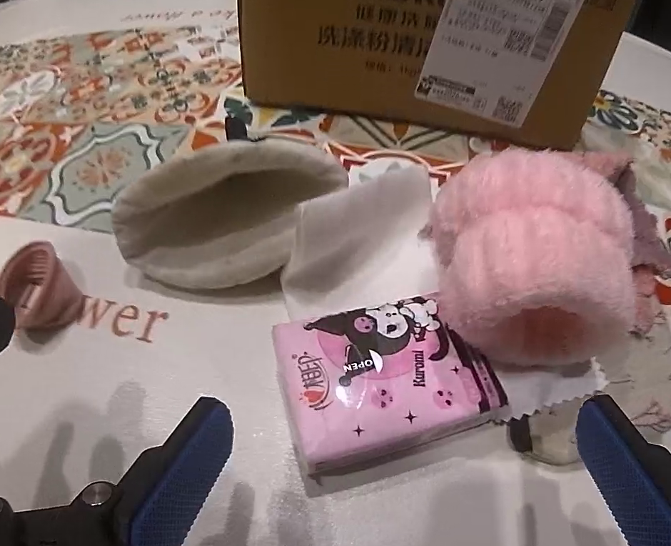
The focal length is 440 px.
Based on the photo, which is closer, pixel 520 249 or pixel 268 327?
pixel 520 249

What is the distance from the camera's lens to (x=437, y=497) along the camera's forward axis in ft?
0.452

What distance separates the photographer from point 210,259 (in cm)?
18.0

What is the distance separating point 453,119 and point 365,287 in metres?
0.139

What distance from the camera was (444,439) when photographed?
0.497 ft

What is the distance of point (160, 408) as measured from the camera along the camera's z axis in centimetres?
15.6

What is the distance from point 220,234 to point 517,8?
7.65 inches

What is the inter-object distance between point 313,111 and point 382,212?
0.407ft

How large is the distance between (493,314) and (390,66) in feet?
0.614

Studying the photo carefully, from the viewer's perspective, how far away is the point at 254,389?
0.163 meters

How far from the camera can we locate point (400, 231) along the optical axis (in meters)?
0.210

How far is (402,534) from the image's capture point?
0.425 feet

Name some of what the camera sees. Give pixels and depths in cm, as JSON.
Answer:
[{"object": "open cardboard box", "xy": [419, 24], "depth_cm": 21.7}, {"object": "tissue pack", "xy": [389, 389], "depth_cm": 13.6}, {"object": "mitt", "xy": [225, 224], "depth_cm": 17.8}, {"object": "floral cloth", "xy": [647, 389], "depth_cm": 13.6}, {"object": "white cloth", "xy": [353, 224], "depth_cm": 18.4}, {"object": "fluffy pink wrap", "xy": [533, 253], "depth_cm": 10.6}]

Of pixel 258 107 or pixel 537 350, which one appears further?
pixel 258 107

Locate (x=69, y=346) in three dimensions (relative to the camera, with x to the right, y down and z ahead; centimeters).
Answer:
(-12.1, 3.2, 17.0)

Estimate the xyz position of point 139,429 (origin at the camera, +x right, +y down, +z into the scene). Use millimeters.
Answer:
(-77, 59, 151)

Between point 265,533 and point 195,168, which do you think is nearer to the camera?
point 265,533

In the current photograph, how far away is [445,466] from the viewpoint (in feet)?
0.476
